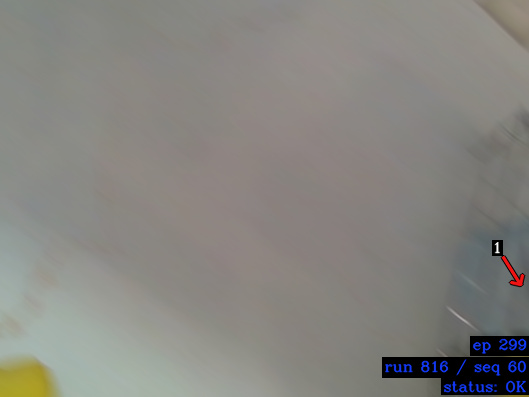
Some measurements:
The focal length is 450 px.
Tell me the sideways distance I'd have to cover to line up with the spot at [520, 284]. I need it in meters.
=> right: 0.127 meters
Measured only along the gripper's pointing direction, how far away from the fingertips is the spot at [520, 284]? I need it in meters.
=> 0.123 meters
